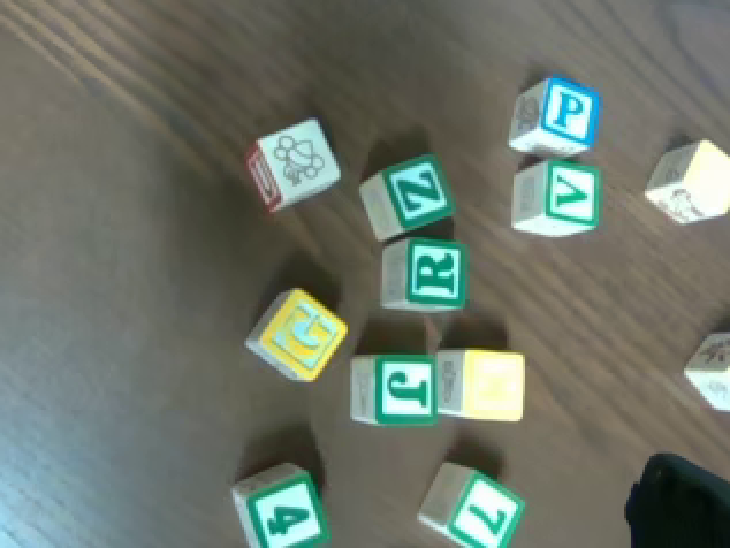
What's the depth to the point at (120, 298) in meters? 0.327 m
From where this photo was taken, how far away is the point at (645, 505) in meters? 0.100 m
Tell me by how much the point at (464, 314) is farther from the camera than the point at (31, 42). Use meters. 0.061 m
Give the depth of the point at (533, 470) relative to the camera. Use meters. 0.389 m
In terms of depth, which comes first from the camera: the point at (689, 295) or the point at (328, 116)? the point at (328, 116)
